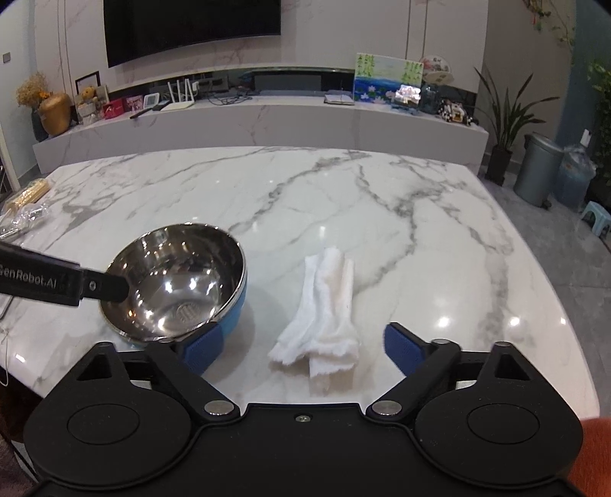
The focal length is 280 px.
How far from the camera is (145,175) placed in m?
0.50

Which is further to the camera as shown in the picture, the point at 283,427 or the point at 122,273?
the point at 122,273

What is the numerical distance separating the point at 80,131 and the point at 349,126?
6.040 ft

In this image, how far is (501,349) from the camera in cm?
7.6

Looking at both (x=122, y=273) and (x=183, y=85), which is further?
(x=183, y=85)

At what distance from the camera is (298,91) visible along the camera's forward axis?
1.54m

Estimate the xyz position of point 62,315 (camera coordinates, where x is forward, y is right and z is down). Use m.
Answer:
(0.241, -0.285, 0.067)

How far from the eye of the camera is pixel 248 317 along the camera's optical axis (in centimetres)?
26.1

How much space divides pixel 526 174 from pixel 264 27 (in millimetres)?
1696

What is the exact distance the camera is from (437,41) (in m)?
1.13

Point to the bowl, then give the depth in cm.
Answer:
(180, 283), 24.4 cm

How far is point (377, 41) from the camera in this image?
47.57 inches

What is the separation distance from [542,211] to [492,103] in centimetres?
72.5

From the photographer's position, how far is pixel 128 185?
0.47 m

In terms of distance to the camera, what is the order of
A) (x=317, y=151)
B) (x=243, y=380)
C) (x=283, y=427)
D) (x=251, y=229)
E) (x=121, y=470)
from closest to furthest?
1. (x=121, y=470)
2. (x=283, y=427)
3. (x=243, y=380)
4. (x=251, y=229)
5. (x=317, y=151)

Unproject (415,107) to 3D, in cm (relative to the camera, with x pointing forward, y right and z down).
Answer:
(129.5, 60.0, -81.2)

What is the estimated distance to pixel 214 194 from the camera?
0.43 metres

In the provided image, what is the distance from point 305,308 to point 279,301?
32mm
